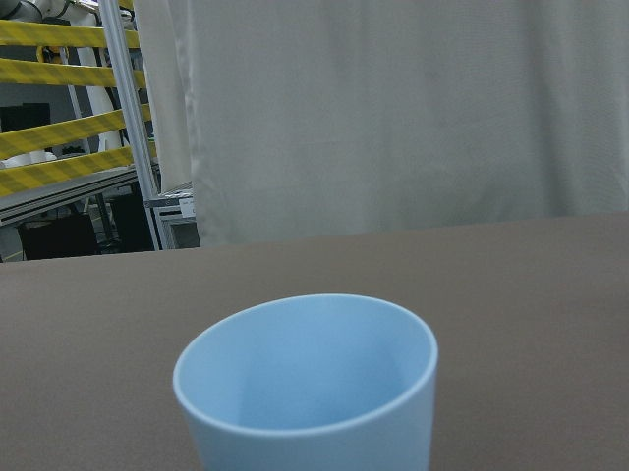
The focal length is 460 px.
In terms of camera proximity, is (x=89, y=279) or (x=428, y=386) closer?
(x=428, y=386)

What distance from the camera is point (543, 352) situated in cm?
32.6

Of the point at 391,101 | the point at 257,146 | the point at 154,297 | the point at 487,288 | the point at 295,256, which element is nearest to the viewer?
the point at 487,288

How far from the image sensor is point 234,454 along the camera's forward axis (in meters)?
0.14

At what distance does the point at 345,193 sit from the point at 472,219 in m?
0.21

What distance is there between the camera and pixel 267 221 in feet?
2.62

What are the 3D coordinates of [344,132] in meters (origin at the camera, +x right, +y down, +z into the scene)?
(0.048, -0.172, 0.745)

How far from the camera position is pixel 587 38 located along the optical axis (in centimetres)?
64.0

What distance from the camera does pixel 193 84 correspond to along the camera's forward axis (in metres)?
0.79

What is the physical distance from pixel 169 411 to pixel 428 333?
0.764 ft

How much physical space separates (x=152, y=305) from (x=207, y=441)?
0.42 meters

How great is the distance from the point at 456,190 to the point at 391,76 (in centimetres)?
20.9

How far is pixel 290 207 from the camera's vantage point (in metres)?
0.79

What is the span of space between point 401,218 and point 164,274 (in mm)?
384

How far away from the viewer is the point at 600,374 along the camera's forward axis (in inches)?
11.55

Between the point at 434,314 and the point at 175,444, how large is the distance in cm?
23.4

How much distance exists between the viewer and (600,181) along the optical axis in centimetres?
69.3

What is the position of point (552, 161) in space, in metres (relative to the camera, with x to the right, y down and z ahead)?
(0.366, -0.118, 0.703)

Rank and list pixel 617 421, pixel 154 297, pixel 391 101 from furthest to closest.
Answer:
pixel 391 101 → pixel 154 297 → pixel 617 421

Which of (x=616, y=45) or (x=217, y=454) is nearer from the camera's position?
(x=217, y=454)

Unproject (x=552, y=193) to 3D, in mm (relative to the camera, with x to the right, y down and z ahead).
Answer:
(372, -70, 716)

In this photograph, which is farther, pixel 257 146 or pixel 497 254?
pixel 257 146

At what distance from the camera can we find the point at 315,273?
1.798 feet
